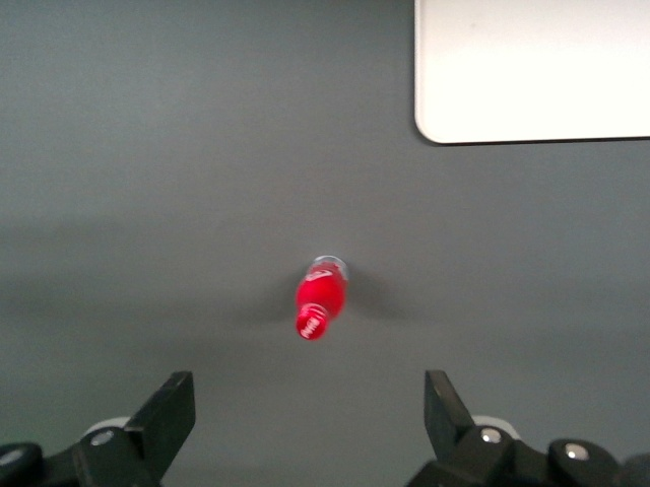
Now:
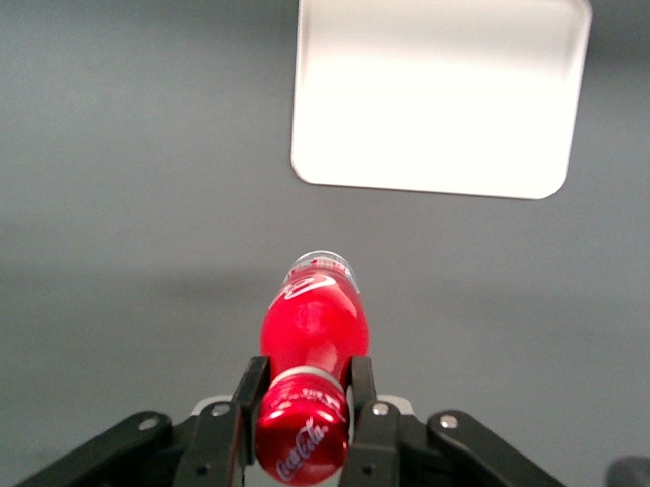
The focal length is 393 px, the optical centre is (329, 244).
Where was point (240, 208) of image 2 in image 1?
[361, 178]
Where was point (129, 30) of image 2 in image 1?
out of view
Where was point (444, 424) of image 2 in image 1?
on the gripper
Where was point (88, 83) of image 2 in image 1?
[189, 58]
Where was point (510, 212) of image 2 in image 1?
out of view
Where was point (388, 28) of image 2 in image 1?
out of view
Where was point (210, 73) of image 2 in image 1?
[320, 29]
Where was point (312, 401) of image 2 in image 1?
moved
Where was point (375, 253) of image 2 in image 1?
[519, 215]
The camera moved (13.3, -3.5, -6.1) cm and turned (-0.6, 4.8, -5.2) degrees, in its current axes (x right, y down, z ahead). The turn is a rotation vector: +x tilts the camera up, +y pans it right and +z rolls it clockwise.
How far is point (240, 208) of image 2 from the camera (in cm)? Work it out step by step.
In image 1: (361, 178)
Lens distortion: small
With the camera's turn undone = (361, 178) rotated by (0.6, -4.8, 5.2) degrees = (334, 176)
Disparity in x = 334 - 240 = 94 px
Pixels from centre = 334 - 329 = 5 px
Depth = (focal length * move right - pixels from centre * move ahead) / disparity = (393 * 13.3 - 5 * (-6.1)) / 94 = (5226.9 - (-30.5)) / 94 = 5257.4 / 94 = 55.9 cm
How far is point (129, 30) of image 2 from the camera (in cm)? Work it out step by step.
In image 1: out of view, so can't triangulate
Depth by eye ≈ 51.0 cm
